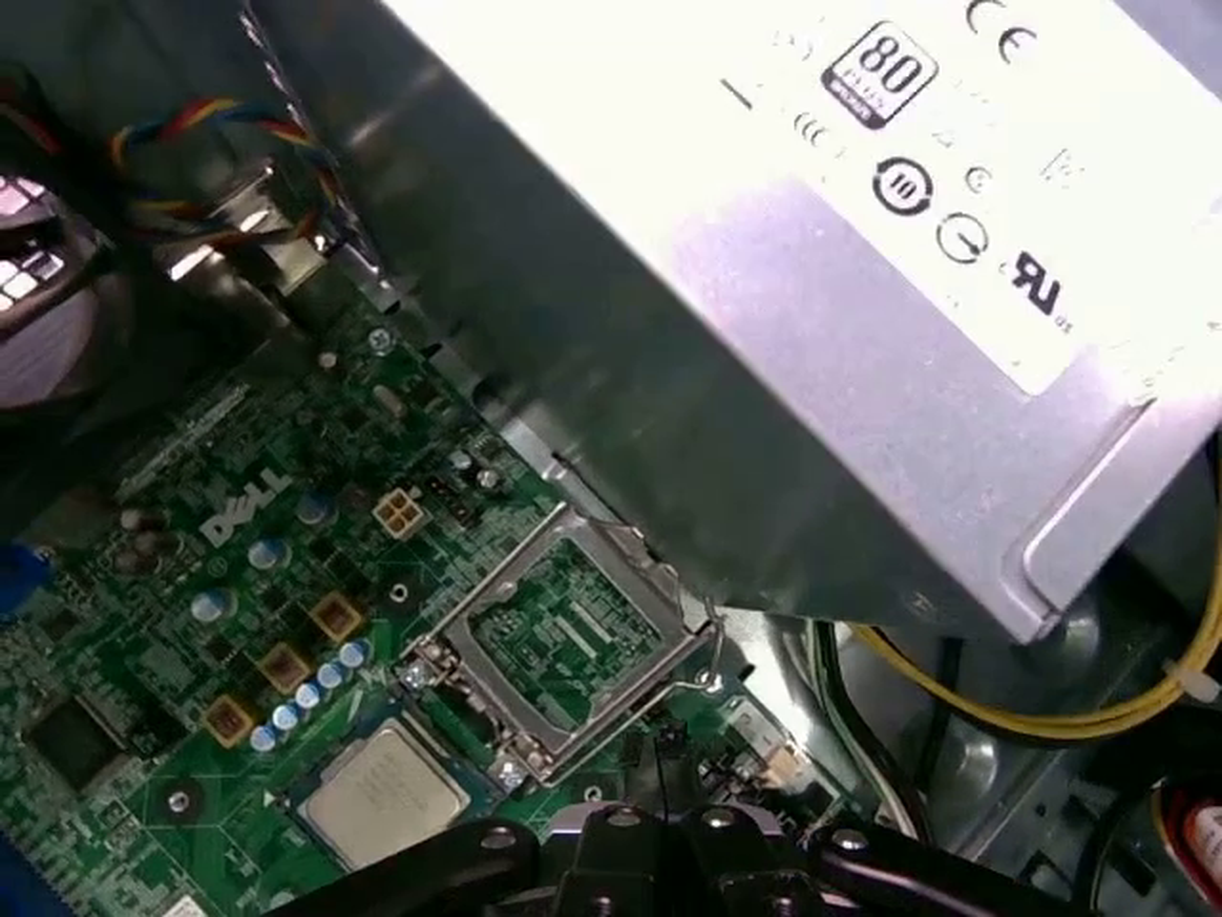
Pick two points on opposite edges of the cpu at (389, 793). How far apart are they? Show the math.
Physical size ~ 3.4 cm
Opposite edges: (328, 846), (434, 756)
Size in the image = sqrt((434 - 328)**2 + (846 - 756)**2) = 139 px
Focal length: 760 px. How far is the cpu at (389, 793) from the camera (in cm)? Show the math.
Depth = focal length * physical size / size in the image = 760 * 3.4 / 139 = 18.6 cm
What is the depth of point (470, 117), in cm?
8.2
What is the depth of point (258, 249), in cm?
18.3
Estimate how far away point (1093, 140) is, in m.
0.082
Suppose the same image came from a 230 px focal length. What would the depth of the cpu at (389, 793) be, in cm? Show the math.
Depth = focal length * physical size / size in the image = 230 * 3.4 / 139 = 5.6 cm
